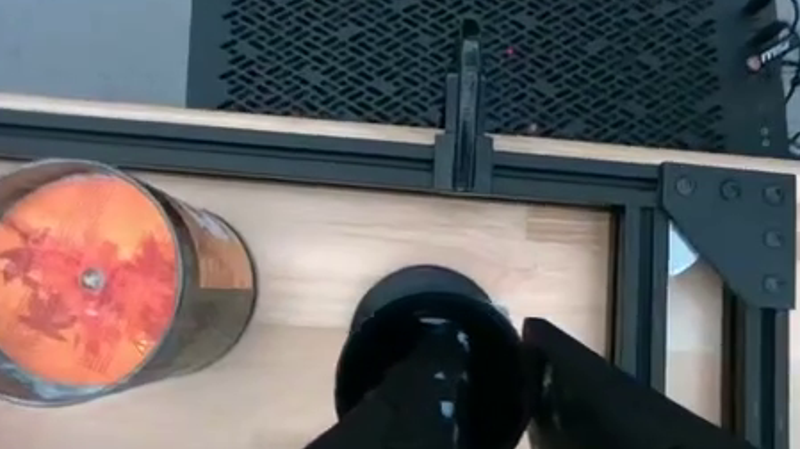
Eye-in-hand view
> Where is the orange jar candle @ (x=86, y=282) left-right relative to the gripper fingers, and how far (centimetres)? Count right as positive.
-11.4
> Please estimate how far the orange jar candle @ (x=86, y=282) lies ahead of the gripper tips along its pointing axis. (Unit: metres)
0.058
